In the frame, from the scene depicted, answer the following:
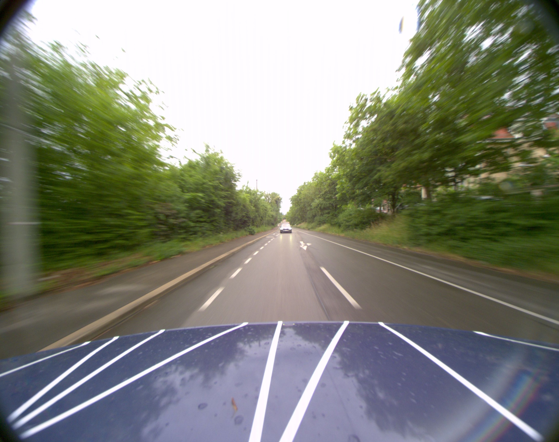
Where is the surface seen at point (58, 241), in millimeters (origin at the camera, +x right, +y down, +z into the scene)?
(-5026, 415, 4436)

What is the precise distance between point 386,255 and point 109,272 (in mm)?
10912

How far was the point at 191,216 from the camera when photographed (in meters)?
10.5

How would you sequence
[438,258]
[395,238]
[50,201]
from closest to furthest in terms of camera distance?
1. [50,201]
2. [438,258]
3. [395,238]

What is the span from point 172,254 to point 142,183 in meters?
2.94

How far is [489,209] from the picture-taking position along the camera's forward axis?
7.23m

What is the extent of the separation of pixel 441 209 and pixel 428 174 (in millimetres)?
2885

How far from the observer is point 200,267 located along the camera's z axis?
6881 mm

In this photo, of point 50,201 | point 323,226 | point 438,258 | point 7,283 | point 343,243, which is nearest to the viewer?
point 7,283

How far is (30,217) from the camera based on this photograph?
12.0 ft

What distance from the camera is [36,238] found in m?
4.18

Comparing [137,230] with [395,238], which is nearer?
[137,230]

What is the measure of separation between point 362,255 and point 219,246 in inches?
338

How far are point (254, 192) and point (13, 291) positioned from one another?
23.1 metres

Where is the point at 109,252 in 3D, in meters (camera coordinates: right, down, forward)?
(-5.39, 0.93, 6.20)

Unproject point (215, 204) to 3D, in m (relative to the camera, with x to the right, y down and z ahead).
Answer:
(-4.26, -1.23, 12.78)

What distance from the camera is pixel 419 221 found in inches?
424

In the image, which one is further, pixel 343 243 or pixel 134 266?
pixel 343 243

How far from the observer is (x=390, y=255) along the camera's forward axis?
9.90m

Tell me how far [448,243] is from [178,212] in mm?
12661

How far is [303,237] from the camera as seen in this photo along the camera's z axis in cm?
2057

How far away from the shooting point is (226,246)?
42.3ft

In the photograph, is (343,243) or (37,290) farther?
(343,243)
